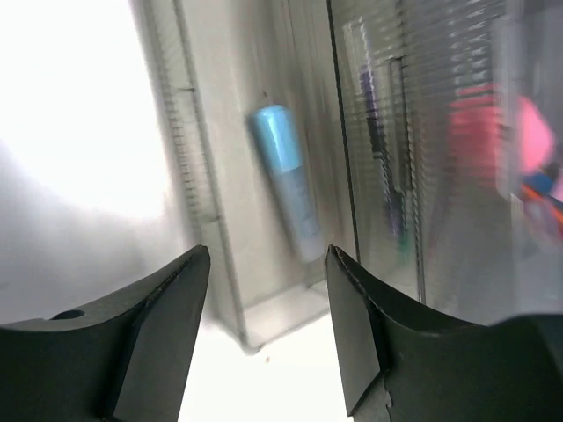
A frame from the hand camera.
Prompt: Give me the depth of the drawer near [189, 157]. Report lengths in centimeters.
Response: I'd estimate 23.1 centimeters.

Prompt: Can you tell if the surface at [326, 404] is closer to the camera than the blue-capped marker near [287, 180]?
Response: no

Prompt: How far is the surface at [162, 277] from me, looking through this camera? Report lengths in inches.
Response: Roughly 4.1 inches from the viewpoint.

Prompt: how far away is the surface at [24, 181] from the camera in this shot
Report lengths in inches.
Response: Depth: 7.2 inches.

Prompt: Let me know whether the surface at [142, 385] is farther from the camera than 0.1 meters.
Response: no

